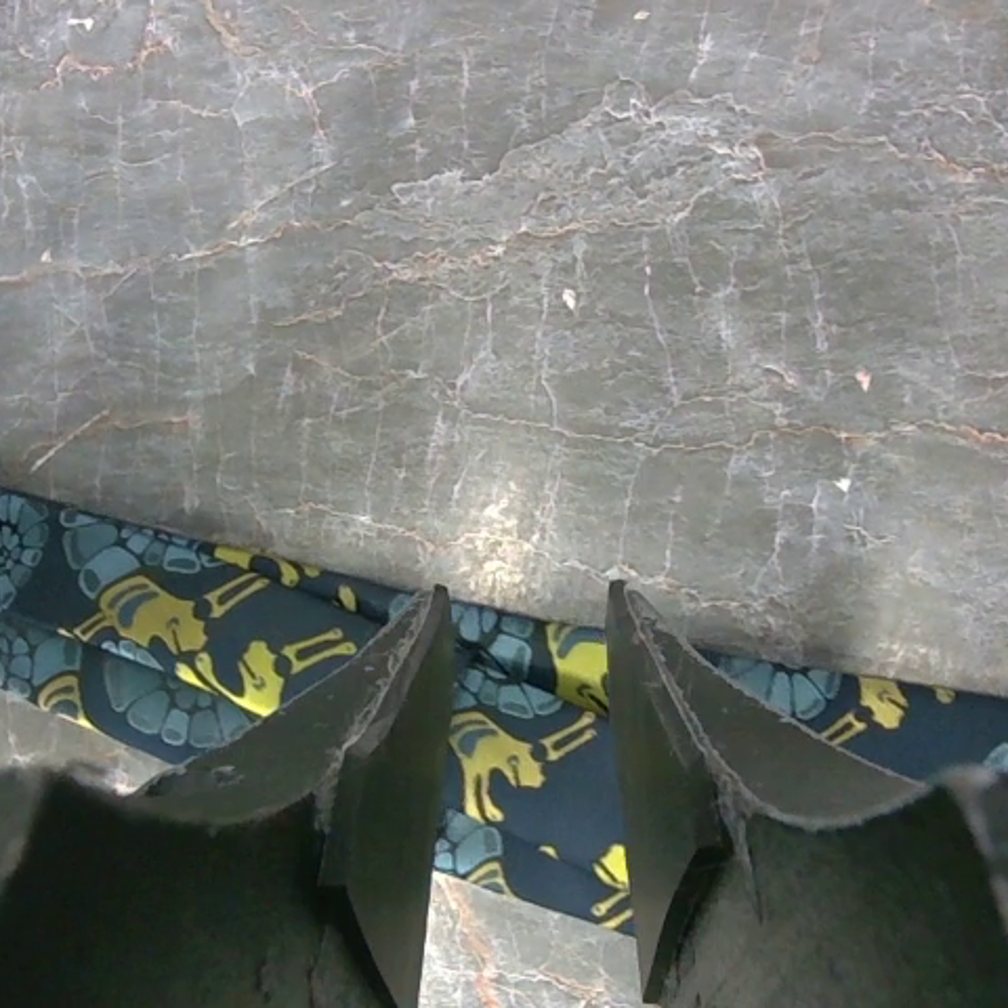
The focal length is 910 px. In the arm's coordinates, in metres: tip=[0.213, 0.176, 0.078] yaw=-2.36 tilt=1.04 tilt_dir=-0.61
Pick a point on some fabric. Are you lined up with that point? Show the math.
Fabric: pixel (143, 628)
Spot straight below the gripper: (617, 611)
Error right in the picture ≈ -0.122 m
Error up in the picture ≈ -0.004 m
Picture right, in the arm's axes = (cos(yaw), sin(yaw)) = (cos(-2.36), sin(-2.36)) = (-0.710, -0.704)
Picture up, in the arm's axes = (-sin(yaw), cos(yaw)) = (0.704, -0.710)
Move = error right × picture right + error up × picture up = -0.122 × (-0.710, -0.704) + (-0.004) × (0.704, -0.710) = (0.084, 0.089) m
New position = tip + move = (0.213, 0.176) + (0.084, 0.089) = (0.297, 0.265) m
Length of the move = √(0.084² + 0.089²) = 0.122 m
Lined up (within 0.02 m)? 0.122 ≥ 0.02, so no
